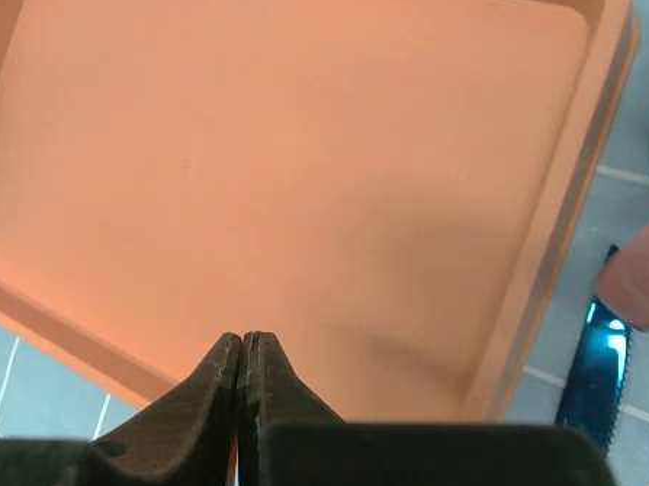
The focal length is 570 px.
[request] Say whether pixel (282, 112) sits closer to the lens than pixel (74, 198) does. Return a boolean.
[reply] true
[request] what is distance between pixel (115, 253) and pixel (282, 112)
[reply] 116 mm
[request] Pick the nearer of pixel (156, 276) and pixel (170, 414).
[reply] pixel (170, 414)
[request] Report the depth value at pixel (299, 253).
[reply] 255 mm
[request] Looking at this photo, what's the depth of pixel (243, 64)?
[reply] 277 mm
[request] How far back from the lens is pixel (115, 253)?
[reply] 296 mm
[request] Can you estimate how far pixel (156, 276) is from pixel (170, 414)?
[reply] 208 mm
